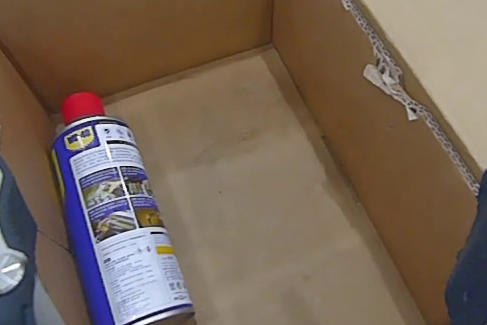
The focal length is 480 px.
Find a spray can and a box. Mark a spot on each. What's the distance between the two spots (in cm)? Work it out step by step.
Spray can: at (128, 268), depth: about 30.7 cm
Box: at (315, 67), depth: about 38.4 cm
Difference across the image: about 19.0 cm
Depth difference = 38.4 - 30.7 = 7.7 cm
Total distance = sqrt(difference across the image^2 + depth difference^2) = sqrt(19.0^2 + 7.7^2) = 20.5 cm
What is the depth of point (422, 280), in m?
0.326
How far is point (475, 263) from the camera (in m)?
0.096
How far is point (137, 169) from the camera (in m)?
0.354
